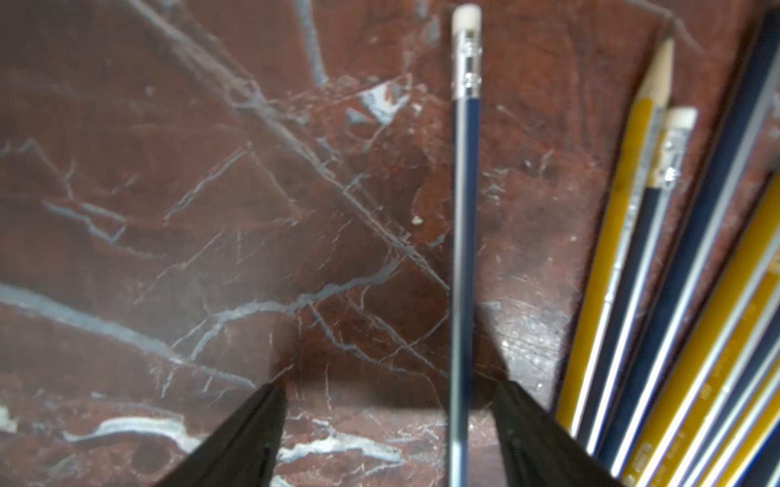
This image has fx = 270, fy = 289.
With respect to the gripper, is the navy pencil near column 464, row 231 located on the left or on the right? Format: JSON
=> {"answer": "right"}
Based on the wrist camera, what up or down move of the end effector aligns it with the navy pencil near column 464, row 231? [centimeters] Round it. Format: JSON Count up as positive.
=> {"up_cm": 5}
If the end effector travels 3 centimetres straight along where it's pointed, does it stop short of the navy pencil near column 464, row 231? Format: JSON
=> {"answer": false}
